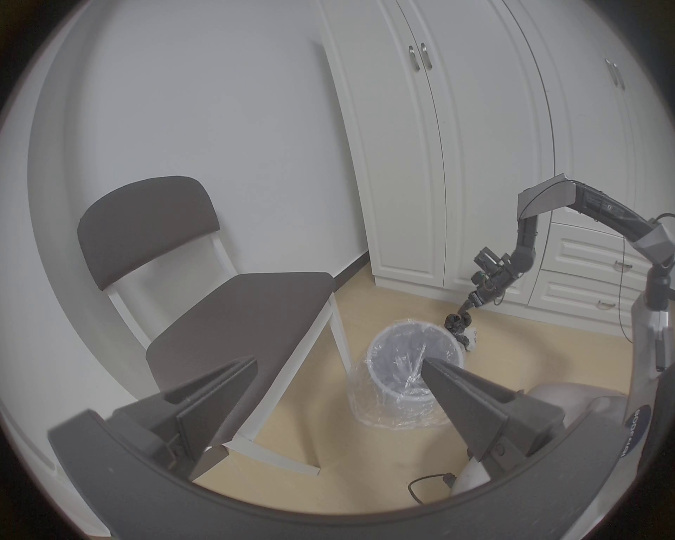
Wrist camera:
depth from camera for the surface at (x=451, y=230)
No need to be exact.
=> 25 in from the camera.
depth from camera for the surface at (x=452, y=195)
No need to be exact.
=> 23 in from the camera.
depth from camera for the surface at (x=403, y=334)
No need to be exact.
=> 19 in from the camera.
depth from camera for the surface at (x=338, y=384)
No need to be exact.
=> 23 in from the camera.
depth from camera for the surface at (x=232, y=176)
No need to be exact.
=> 23 in from the camera.
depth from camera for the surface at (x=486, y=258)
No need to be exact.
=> 16 in from the camera.
